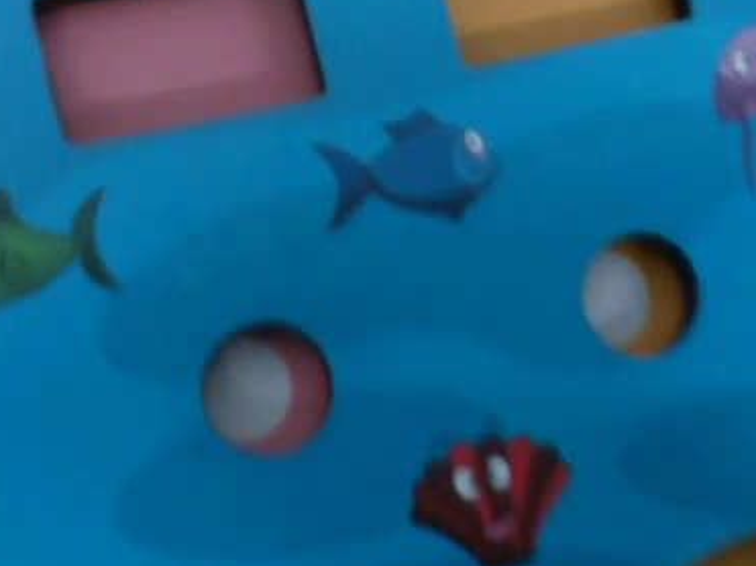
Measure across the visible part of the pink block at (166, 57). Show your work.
True span: about 2.7 cm
Endpoints: (49, 77), (310, 33)
Span in the image = sqrt((310 - 49)^2 + (77 - 33)^2) = 265 px
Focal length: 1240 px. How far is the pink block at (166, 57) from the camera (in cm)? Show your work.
Depth = focal length * true span / span in the image = 1240 * 2.7 / 265 = 12.6 cm
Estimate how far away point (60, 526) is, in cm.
12.0
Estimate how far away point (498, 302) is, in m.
0.13
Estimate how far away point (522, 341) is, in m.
0.13
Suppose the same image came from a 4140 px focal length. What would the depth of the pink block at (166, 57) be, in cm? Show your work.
Depth = focal length * true span / span in the image = 4140 * 2.7 / 265 = 42.2 cm
